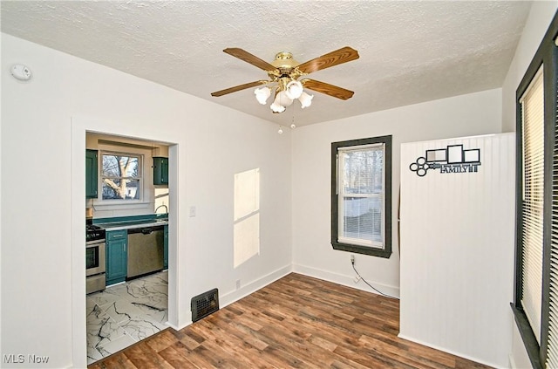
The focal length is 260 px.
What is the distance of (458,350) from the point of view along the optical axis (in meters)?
2.38

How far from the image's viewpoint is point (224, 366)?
88.0 inches

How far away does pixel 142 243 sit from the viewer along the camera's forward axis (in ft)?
14.4

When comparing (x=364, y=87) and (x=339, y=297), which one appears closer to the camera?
(x=364, y=87)

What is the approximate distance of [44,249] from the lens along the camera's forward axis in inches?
76.9

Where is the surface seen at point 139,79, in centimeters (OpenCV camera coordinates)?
(-135, -101, 250)

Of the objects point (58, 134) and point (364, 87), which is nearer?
point (58, 134)

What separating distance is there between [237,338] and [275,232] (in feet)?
6.07

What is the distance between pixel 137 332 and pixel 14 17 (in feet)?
9.24

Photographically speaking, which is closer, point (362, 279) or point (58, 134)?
point (58, 134)

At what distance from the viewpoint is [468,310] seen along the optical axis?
2326 millimetres

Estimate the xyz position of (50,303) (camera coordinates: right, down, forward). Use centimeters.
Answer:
(-174, 90, 198)

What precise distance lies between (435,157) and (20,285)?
3.51 m

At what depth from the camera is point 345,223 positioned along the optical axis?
4.13 metres

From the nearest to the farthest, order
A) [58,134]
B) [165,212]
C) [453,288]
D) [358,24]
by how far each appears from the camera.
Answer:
[358,24]
[58,134]
[453,288]
[165,212]

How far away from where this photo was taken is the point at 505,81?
101 inches

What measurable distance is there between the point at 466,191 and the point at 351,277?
2202mm

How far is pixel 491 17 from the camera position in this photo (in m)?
1.61

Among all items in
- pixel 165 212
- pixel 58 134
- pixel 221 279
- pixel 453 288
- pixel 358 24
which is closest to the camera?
pixel 358 24

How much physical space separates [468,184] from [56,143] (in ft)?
11.3

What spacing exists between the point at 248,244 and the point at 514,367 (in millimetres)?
2899

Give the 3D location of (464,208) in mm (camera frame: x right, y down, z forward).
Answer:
(1678, 221, 2352)

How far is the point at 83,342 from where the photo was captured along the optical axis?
2.12 metres
